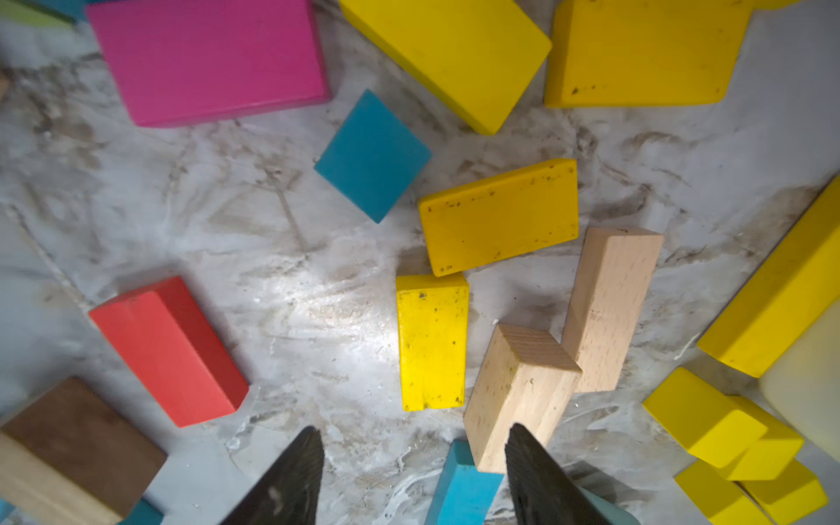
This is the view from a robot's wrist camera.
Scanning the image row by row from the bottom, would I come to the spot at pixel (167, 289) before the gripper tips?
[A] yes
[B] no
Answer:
[B] no
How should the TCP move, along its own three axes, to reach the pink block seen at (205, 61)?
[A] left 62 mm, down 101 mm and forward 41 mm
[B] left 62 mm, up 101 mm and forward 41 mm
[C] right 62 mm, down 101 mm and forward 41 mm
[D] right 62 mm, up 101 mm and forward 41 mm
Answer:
[B] left 62 mm, up 101 mm and forward 41 mm
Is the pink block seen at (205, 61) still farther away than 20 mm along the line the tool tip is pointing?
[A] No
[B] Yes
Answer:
[B] Yes
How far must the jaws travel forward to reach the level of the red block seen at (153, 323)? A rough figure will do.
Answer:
31 mm
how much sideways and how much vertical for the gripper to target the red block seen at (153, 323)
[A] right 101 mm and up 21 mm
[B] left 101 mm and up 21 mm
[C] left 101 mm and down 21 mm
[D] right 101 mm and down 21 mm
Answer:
[B] left 101 mm and up 21 mm
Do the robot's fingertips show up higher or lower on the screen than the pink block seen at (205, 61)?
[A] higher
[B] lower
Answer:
[B] lower
